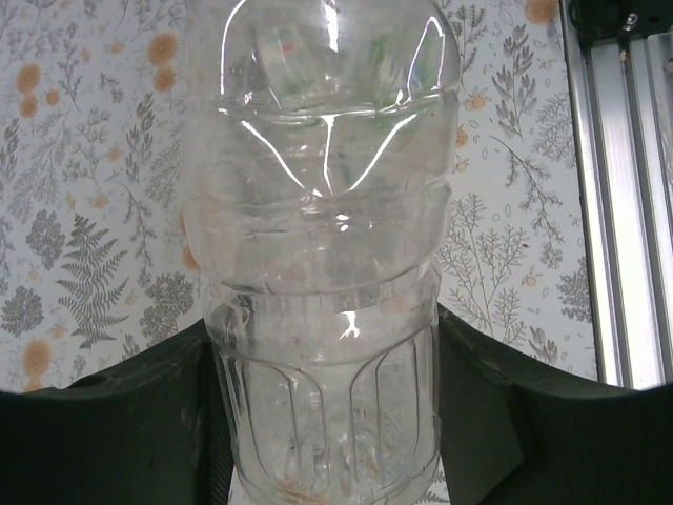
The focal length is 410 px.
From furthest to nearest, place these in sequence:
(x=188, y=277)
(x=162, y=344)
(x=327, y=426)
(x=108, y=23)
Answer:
(x=108, y=23)
(x=188, y=277)
(x=162, y=344)
(x=327, y=426)

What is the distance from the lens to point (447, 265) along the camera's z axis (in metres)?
0.37

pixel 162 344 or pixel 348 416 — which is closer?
pixel 348 416

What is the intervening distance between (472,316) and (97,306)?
0.40m

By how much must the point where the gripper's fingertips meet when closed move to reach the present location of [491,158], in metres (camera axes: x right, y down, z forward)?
(0.143, -0.105, 0.224)

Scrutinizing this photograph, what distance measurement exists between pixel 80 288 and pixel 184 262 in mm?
138

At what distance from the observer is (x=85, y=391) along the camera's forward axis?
6.6cm

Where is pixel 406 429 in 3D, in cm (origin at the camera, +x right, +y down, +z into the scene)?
(1.5, 3.6, 8.4)

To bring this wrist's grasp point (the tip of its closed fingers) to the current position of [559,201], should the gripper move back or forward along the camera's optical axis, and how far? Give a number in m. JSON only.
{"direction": "forward", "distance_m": 0.204}

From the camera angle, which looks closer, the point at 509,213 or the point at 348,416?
the point at 348,416

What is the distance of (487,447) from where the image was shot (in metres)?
0.08

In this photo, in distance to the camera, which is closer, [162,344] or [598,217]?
[162,344]

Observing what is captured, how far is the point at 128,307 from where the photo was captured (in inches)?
17.64

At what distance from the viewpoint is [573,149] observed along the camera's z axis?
357 mm

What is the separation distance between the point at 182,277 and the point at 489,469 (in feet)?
1.33

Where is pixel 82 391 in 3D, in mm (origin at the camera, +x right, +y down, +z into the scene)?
(-41, 23, 67)

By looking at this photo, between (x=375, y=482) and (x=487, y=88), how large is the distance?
386 mm

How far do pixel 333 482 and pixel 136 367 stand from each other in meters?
0.05

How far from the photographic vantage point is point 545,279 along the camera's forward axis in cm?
34.8

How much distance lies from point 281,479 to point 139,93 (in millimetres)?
519

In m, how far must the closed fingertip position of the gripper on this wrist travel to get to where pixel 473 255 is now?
0.25

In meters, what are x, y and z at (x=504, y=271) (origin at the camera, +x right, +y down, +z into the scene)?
(0.149, 0.016, 0.357)

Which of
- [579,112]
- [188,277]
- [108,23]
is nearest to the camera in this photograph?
[579,112]

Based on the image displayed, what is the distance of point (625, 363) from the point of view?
326 millimetres

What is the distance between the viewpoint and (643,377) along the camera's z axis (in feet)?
1.05

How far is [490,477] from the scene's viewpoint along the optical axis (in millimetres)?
79

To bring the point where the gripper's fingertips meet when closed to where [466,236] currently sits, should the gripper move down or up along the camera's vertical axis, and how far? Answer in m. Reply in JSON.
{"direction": "up", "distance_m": 0.034}
